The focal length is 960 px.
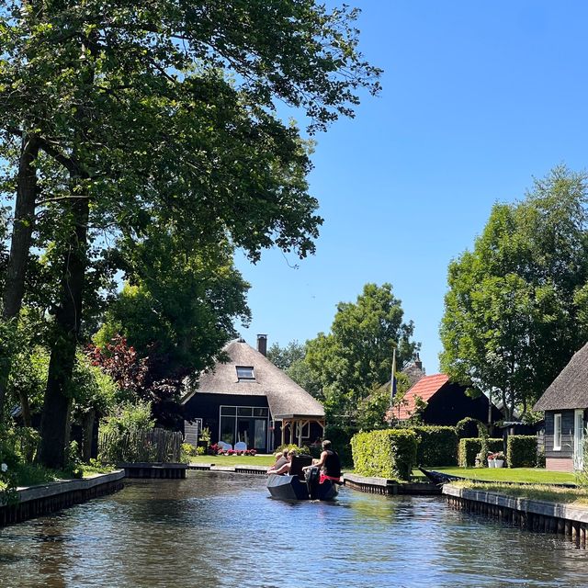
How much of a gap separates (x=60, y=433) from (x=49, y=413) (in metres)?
0.73

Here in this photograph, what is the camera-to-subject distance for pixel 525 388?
56.6m

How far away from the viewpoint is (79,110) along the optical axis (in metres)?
22.0

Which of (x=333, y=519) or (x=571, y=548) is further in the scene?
(x=333, y=519)

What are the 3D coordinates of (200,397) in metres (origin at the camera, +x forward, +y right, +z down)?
(66.69, -6.47, 7.17)

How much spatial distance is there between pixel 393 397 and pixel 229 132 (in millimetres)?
28229

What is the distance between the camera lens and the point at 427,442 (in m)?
47.6

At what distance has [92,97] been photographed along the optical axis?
20.7 meters

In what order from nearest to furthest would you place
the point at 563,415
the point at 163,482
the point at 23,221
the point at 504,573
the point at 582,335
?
the point at 504,573 < the point at 23,221 < the point at 163,482 < the point at 563,415 < the point at 582,335

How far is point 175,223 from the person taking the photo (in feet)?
83.8

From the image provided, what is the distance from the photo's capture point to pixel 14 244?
2462 centimetres

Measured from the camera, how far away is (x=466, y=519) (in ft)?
79.4

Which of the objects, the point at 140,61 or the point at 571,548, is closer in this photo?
the point at 571,548

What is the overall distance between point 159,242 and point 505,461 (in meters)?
29.9

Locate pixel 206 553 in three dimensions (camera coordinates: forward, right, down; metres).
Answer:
(16.48, -1.50, 4.45)

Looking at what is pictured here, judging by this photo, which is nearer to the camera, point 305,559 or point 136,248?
point 305,559

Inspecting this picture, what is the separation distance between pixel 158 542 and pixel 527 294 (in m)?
41.4

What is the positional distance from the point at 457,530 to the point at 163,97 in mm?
12501

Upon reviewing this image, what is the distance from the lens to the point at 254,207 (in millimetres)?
23547

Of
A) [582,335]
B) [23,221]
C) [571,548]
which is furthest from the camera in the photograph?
[582,335]

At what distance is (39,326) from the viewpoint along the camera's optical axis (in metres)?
27.5

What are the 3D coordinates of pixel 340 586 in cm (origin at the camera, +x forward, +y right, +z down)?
(1349, 65, 411)

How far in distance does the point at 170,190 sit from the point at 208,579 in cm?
1095
